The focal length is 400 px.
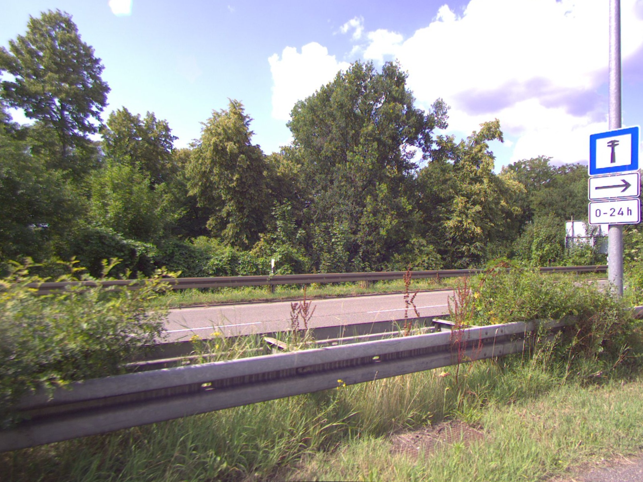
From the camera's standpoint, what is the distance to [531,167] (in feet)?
232

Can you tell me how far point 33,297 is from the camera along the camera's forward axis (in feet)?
36.8

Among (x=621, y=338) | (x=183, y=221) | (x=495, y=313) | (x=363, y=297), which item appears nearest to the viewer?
(x=495, y=313)

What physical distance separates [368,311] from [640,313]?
5633 mm

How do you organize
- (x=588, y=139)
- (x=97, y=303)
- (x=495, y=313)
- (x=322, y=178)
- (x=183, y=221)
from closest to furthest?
(x=495, y=313) < (x=588, y=139) < (x=97, y=303) < (x=183, y=221) < (x=322, y=178)

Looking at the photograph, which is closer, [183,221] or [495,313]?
[495,313]

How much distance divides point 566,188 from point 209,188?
5389cm

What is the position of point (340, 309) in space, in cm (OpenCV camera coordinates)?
(50, 171, 1017)

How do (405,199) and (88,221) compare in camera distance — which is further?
(405,199)

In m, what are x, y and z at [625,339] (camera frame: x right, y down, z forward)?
(3.91, 1.21, 5.00)

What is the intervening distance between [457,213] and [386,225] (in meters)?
5.90

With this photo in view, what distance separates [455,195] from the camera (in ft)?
96.1

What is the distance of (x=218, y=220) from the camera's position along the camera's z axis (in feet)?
97.2

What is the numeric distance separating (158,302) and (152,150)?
35173 mm

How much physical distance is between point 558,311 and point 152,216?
16280mm

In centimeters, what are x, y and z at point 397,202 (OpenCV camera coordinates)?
(544, -264, 2822)

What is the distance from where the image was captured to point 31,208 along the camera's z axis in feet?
43.0

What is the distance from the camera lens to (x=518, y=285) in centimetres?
440

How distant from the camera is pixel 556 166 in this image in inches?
2953

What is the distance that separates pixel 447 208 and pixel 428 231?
2249 millimetres

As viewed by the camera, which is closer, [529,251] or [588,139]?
[588,139]

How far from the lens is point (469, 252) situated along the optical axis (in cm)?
2952

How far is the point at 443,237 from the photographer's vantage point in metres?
30.0
